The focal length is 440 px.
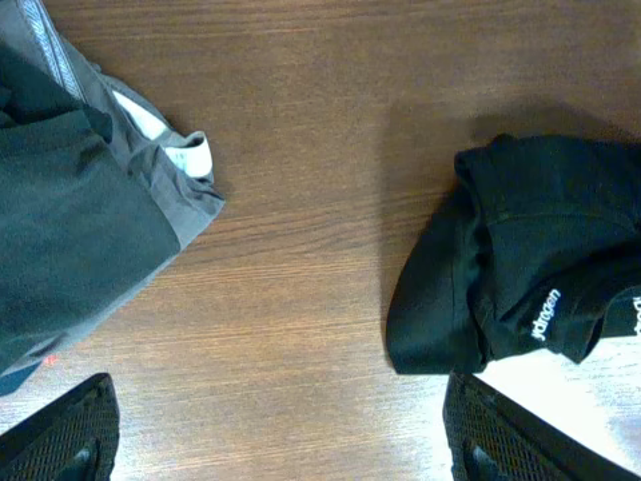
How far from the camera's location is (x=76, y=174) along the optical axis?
213 millimetres

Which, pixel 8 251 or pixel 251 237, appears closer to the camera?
pixel 8 251

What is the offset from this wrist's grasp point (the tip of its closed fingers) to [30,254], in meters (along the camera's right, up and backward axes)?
(-0.146, 0.026, -0.123)

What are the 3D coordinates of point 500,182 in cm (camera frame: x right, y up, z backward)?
(11.9, 3.9, -30.1)

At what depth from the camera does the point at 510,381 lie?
381 mm

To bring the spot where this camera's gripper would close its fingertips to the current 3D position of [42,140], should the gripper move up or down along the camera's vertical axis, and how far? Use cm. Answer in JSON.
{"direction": "up", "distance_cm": 8.5}

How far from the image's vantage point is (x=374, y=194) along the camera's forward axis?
348mm

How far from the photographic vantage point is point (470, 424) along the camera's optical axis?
8.6 centimetres

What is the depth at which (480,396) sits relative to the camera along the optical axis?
0.083 meters

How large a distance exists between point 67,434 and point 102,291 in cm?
18.9

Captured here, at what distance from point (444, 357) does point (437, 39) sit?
24.9 cm

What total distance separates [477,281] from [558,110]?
0.155m

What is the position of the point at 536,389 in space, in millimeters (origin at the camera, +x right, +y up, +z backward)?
(184, -128, -385)

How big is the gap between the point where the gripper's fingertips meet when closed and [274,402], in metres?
0.283

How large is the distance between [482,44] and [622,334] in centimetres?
26.3

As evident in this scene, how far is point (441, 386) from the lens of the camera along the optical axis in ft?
1.227

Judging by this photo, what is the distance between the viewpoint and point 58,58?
0.839ft

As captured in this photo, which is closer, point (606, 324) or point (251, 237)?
point (251, 237)

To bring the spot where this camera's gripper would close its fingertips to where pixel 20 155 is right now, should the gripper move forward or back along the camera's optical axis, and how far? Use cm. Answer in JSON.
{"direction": "forward", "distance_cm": 10.8}

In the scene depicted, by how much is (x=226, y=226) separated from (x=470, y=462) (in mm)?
275

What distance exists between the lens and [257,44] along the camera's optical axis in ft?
1.063

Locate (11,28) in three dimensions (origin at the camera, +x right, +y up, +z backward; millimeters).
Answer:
(-179, 123, -235)

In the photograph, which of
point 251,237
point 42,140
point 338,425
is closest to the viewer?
point 42,140

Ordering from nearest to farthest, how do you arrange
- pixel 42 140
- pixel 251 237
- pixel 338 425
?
pixel 42 140 → pixel 251 237 → pixel 338 425

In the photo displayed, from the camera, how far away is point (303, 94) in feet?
1.091

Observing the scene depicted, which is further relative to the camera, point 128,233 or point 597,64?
point 597,64

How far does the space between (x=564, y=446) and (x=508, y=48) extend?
0.352 meters
